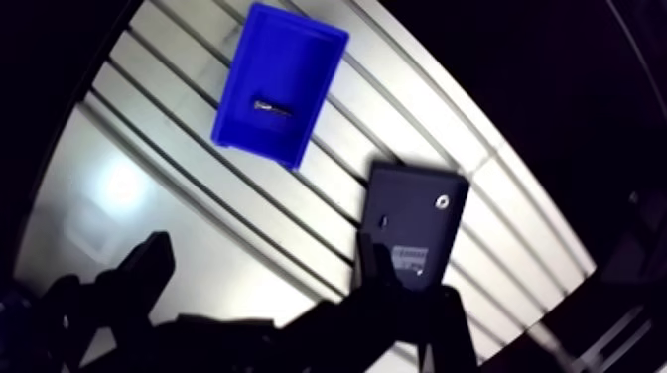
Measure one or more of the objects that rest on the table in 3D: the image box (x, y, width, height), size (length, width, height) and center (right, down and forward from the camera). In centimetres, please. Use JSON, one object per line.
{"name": "blue plastic bin", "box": [211, 3, 137, 166], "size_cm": [16.4, 10.3, 7.0], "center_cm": [-5.9, -11.0, 40.7]}

